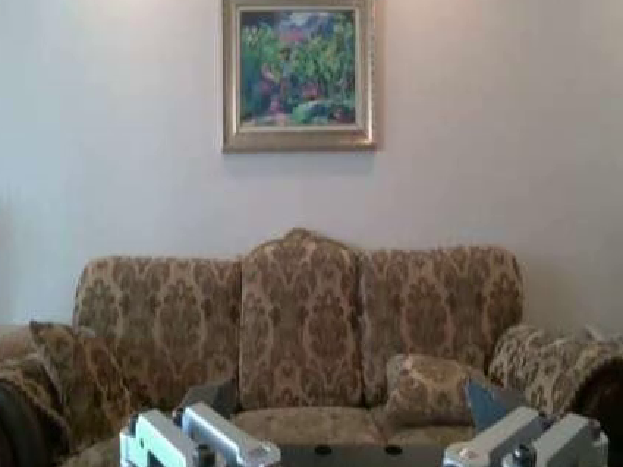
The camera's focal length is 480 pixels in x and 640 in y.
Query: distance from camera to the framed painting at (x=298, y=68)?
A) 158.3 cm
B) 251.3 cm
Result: B) 251.3 cm
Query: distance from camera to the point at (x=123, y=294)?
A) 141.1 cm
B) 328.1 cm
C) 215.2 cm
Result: C) 215.2 cm
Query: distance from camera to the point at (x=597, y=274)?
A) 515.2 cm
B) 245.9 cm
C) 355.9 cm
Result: B) 245.9 cm
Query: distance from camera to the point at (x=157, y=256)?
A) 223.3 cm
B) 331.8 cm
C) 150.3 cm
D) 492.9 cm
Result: A) 223.3 cm
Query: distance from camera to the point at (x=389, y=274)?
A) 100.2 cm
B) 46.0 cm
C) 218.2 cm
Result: C) 218.2 cm
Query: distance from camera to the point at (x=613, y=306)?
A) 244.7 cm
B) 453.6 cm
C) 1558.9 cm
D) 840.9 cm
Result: A) 244.7 cm
